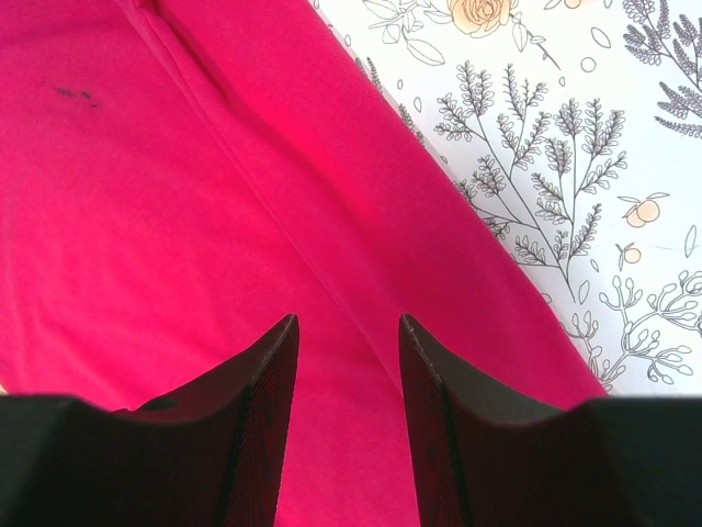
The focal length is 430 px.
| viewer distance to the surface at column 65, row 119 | 26.0 cm |
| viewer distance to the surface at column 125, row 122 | 24.9 cm |
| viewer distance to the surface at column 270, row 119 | 22.2 cm |
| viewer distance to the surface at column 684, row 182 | 18.3 cm |
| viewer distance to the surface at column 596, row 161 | 19.1 cm |
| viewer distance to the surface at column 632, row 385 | 20.1 cm |
